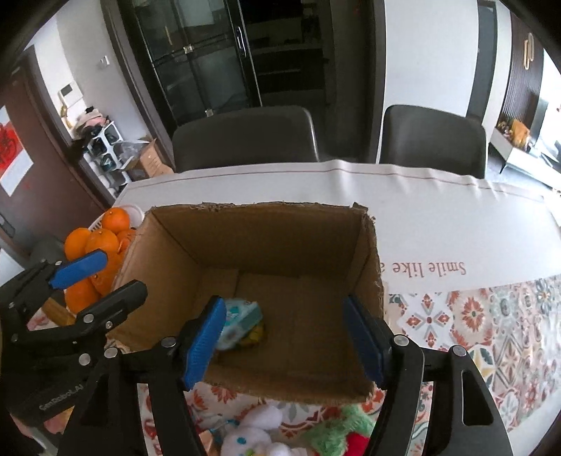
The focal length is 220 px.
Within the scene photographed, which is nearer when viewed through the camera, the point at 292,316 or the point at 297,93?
the point at 292,316

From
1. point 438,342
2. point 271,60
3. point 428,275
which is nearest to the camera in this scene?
point 438,342

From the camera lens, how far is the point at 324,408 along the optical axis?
203 millimetres

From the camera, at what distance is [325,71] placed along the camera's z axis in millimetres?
1030

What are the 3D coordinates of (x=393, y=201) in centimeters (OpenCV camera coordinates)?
(20.6, -7.6, 36.5)

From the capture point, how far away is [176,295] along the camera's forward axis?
26.4 centimetres

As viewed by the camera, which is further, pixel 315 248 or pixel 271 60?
pixel 271 60

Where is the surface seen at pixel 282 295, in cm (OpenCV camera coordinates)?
(-0.2, 7.4, 29.0)

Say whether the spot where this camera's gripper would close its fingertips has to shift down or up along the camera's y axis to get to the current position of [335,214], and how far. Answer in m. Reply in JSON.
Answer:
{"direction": "up", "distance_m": 0.059}

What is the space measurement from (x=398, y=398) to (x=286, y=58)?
150.8 cm

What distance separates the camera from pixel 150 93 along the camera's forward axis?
3.388 ft

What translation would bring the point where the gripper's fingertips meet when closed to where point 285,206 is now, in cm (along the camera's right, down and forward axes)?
(0.1, -6.7, 5.6)

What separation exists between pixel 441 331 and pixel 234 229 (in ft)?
1.013

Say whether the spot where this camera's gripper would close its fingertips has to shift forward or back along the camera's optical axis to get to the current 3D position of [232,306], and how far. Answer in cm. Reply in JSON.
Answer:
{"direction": "forward", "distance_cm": 11.4}

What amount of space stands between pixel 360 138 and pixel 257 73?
0.846 meters

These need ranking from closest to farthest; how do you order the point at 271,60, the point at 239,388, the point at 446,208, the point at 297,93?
the point at 239,388 < the point at 446,208 < the point at 271,60 < the point at 297,93

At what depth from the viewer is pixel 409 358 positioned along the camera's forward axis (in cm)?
6.1

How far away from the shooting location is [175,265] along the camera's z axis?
10.40 inches

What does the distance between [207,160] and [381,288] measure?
1.655 feet

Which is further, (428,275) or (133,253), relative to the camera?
(428,275)

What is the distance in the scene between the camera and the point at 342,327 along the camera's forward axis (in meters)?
0.253

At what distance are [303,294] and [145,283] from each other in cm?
20.0

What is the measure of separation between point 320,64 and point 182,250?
137.1cm

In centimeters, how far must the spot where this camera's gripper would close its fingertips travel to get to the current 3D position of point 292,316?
15.7

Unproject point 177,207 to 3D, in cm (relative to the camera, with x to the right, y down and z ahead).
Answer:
(-11.1, -3.6, 20.6)

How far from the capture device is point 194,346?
0.073 meters

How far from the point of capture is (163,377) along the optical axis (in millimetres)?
55
